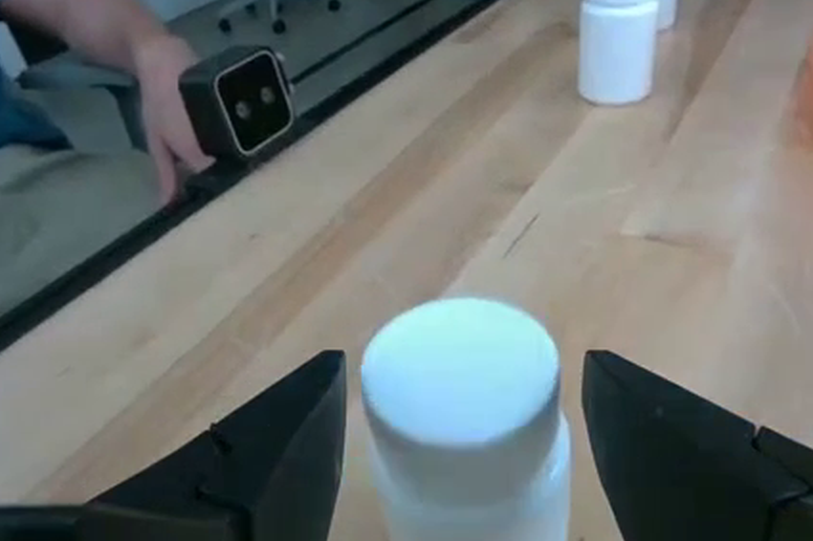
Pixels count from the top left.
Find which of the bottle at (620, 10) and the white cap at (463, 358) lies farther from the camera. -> The farther one is the bottle.
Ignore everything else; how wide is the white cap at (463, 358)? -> I'd estimate 3.2 centimeters.
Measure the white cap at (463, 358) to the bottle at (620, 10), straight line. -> My estimate is 26.4 centimeters.
